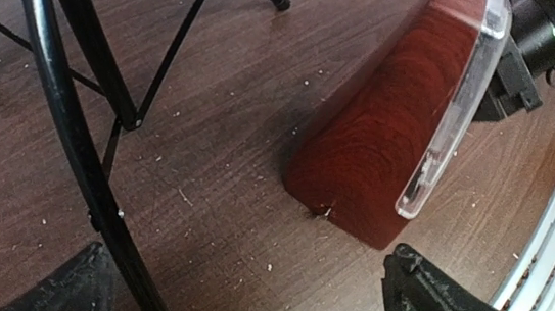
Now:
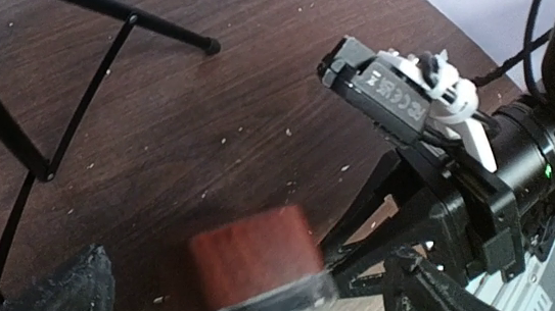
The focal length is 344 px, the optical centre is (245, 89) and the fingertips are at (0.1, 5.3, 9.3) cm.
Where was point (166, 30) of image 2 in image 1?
out of view
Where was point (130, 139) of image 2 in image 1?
[215, 86]
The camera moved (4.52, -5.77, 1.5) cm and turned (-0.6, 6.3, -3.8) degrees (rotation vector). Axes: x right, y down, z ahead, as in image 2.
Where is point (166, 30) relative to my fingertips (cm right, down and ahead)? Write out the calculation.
In image 1: out of view, so can't triangulate
Estimated depth ≈ 29.2 cm
Right of the camera ≈ -6.9 cm
Down from the camera ≈ -5.2 cm
Offset = (right, down, depth) − fingertips = (-6.9, -5.2, 29.2) − (0.1, 5.3, 9.3) = (-7.0, -10.5, 19.9) cm
Between the fingers? no
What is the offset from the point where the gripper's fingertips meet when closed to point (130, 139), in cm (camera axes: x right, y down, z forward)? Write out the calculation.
In image 1: (215, 86)
Lens distortion: small
With the camera's turn undone = (215, 86) rotated by (0.6, -6.3, 3.8) degrees = (177, 79)
Disparity in y = 79 − 139 = -60 px
Pixels from centre = 79 − 89 = -10 px
Depth = (focal length × move down − pixels from centre × move ahead) / disparity = (344 × (-5.77) − (-10) × 1.5) / (-60) = (-1984.88 − (-15)) / (-60) = -1969.88 / (-60) = 32.8 cm
Right of the camera ≈ -11.4 cm
Down from the camera ≈ 4.9 cm
Offset = (right, down, depth) − fingertips = (-11.4, 4.9, 32.8) − (0.1, 5.3, 9.3) = (-11.5, -0.4, 23.5) cm
Between the fingers? no
